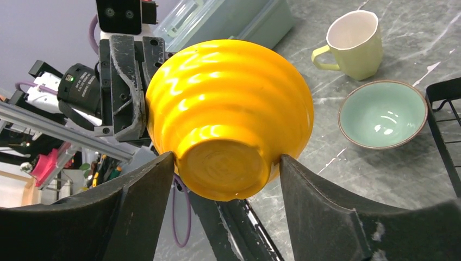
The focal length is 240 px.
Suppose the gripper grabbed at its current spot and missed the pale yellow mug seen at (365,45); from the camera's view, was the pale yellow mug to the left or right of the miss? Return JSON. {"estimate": "right"}
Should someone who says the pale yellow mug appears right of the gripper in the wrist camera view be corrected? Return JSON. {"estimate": "no"}
